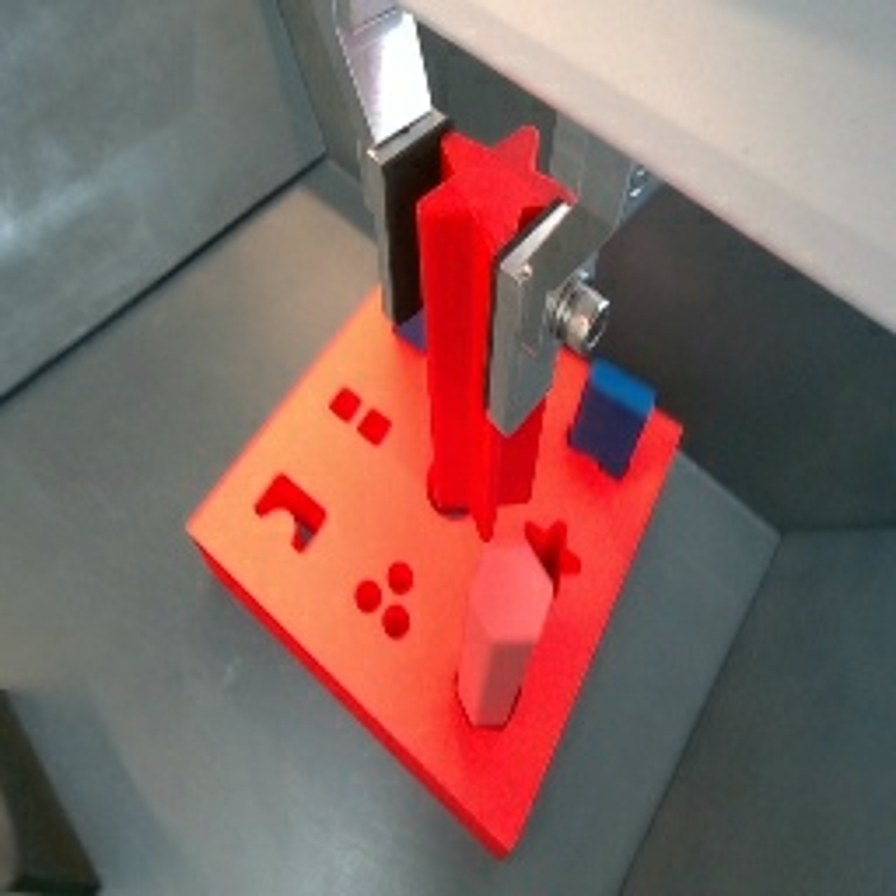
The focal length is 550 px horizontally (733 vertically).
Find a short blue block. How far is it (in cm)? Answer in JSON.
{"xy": [614, 407], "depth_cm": 32.0}
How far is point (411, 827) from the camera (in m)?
0.310
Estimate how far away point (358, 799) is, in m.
0.315
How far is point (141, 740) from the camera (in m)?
0.327
